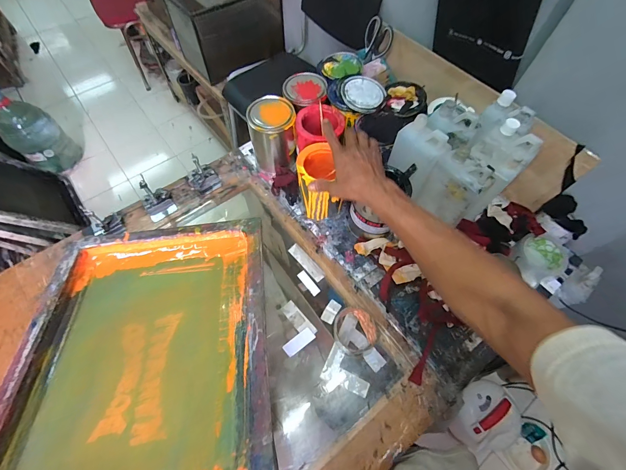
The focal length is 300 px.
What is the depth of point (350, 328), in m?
0.574
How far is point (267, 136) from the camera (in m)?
0.684
